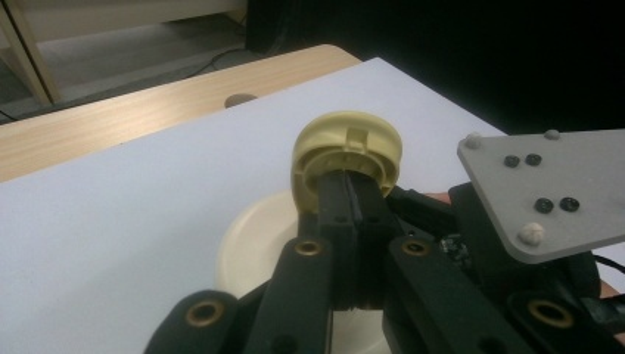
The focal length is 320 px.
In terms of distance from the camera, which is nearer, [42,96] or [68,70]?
[42,96]

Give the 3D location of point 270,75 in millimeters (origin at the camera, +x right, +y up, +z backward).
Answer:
(-61, 148, -466)

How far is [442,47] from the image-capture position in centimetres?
61.1

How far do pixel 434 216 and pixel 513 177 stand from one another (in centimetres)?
6.2

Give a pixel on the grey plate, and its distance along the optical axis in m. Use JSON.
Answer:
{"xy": [544, 192], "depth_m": 0.096}

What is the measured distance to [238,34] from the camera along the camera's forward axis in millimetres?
1931

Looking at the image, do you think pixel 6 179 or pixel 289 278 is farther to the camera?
pixel 6 179

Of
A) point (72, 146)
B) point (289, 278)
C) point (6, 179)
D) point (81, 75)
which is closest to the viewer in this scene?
point (289, 278)

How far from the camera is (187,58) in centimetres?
165.5

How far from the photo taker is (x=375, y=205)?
0.089 metres

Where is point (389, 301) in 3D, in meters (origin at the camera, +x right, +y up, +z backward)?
(0.019, -0.030, -0.077)

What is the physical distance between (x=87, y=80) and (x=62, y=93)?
4.94 inches

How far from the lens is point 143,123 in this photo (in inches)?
13.85

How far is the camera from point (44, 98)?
1233mm

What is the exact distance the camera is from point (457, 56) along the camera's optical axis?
1.957 feet

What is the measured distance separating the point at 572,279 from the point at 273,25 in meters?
1.566

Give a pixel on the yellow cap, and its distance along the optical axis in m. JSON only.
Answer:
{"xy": [347, 158], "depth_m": 0.110}

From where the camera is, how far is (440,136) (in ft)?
1.311

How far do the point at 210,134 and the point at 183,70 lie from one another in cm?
144.9
